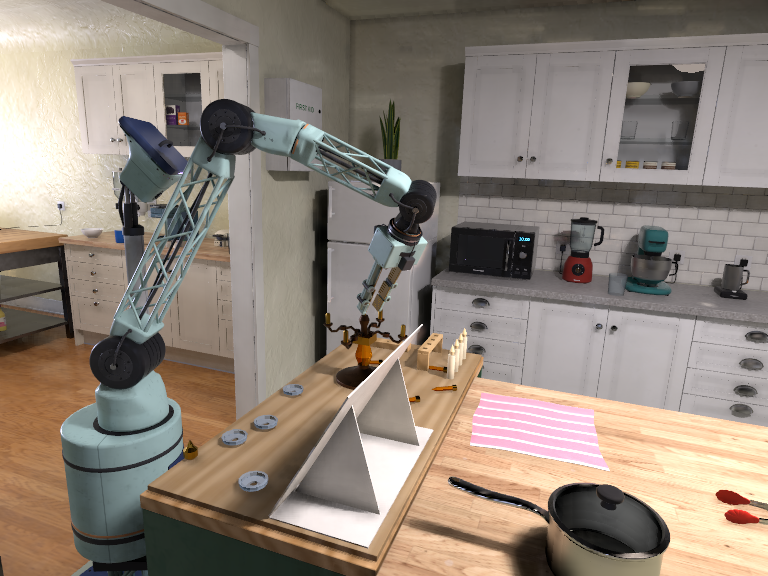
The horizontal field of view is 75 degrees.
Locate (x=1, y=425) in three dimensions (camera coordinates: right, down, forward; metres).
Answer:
(-2.226, 0.800, 2.938)

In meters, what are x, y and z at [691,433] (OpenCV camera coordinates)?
(0.778, 0.368, 1.277)

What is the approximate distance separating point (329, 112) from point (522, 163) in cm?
129.0

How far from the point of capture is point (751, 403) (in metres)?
2.551

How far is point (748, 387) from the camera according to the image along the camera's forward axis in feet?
8.307

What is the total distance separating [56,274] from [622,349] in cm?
504.4

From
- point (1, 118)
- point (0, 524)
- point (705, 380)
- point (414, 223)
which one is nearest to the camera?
point (414, 223)

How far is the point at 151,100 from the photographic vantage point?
3.739 meters

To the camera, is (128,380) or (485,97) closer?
(128,380)

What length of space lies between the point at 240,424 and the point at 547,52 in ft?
8.397

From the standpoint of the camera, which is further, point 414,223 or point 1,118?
point 1,118

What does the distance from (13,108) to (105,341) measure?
15.626ft

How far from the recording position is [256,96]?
251.8cm

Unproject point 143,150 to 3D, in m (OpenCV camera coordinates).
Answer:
(-0.622, -0.355, 1.305)

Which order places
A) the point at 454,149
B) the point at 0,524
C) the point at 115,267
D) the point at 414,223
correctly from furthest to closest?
1. the point at 115,267
2. the point at 454,149
3. the point at 0,524
4. the point at 414,223

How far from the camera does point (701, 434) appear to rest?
127.4cm

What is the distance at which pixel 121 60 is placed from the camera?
12.278ft

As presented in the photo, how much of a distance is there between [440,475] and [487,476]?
3.93 inches

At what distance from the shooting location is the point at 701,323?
8.380 feet

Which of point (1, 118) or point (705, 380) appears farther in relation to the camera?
point (1, 118)

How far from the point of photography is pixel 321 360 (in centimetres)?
163.6

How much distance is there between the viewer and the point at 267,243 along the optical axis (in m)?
2.792

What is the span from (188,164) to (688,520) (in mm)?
1276
